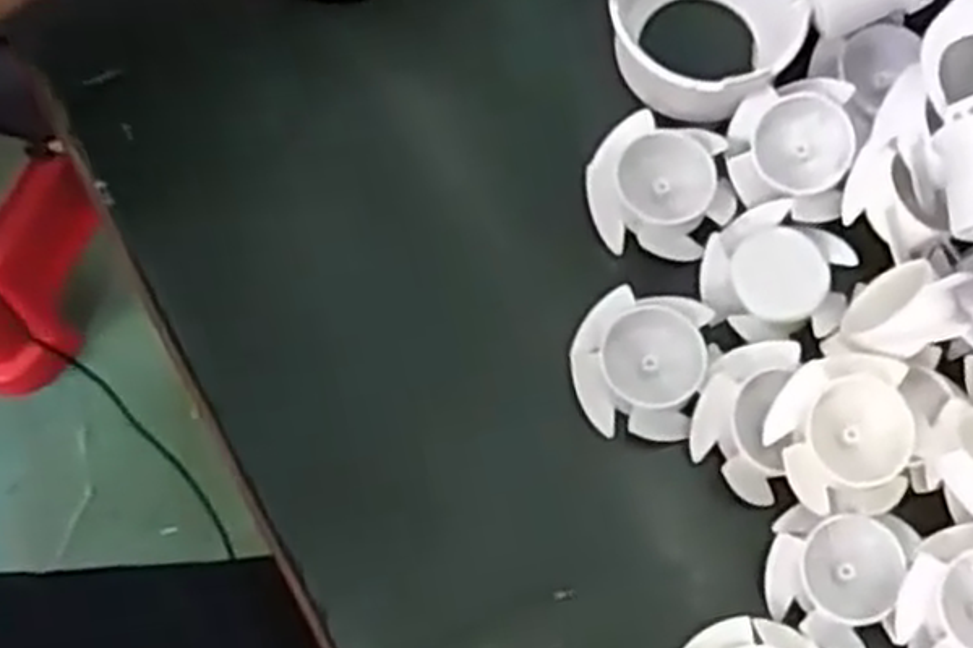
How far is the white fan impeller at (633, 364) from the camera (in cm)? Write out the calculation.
Opposite edges: (631, 288), (631, 435)
Real size ≈ 3.9 cm
Apparent size = 435 − 288 = 147 px
Focal length ≈ 1140 px
Depth = focal length × real size / apparent size = 1140 × 3.9 / 147 = 30.2 cm
